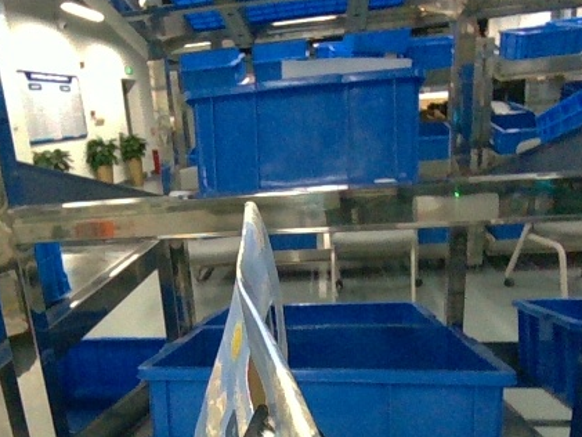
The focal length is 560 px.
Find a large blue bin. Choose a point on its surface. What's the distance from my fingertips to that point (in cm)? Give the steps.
Where the fingertips would meet: pixel (274, 426), depth ~ 10.0 cm
Large blue bin: pixel (325, 129), depth ~ 82.7 cm
Ahead = object depth - fingertip depth = 82.7 - 10.0 = 72.7 cm
Right of the fingertips ~ 13.9 cm
Down from the fingertips ~ -27.7 cm
Distance = sqrt(ahead**2 + right**2 + down**2) = sqrt(72.7**2 + 13.9**2 + (-27.7)**2) = 79.0 cm
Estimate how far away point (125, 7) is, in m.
0.98
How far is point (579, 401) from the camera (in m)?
0.59
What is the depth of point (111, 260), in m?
1.23
